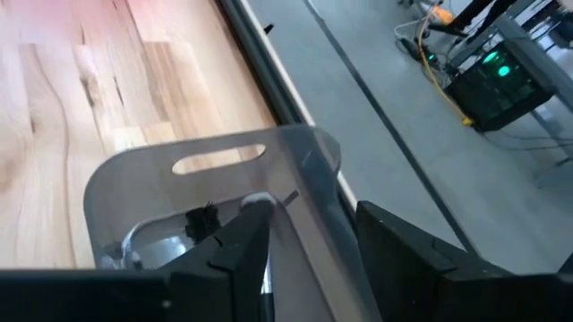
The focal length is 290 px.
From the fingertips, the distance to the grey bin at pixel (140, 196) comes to 113 mm.
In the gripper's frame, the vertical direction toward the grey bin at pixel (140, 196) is down.
